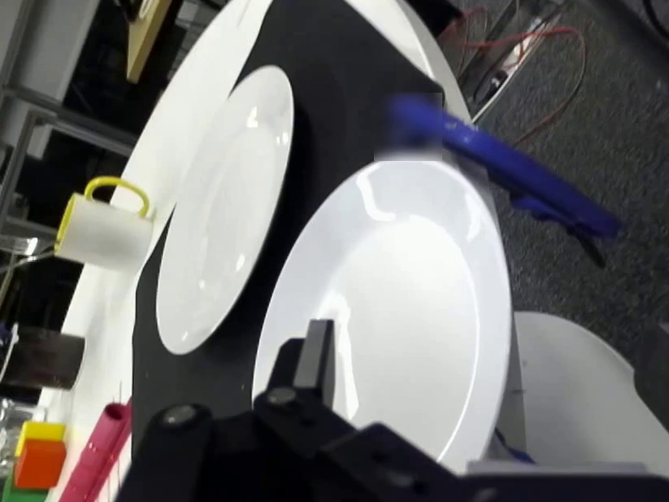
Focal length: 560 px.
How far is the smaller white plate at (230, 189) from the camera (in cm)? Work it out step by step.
Physical size ≈ 24.1 cm
Opposite edges: (175, 354), (271, 66)
Size in the image = √((271 − 175)² + (354 − 66)²) = 304 px
Distance = focal length × physical size / size in the image = 560 × 24.1 / 304 = 44.4 cm
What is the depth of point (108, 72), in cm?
402.0
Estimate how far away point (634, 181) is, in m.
1.02
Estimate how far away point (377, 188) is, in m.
0.29
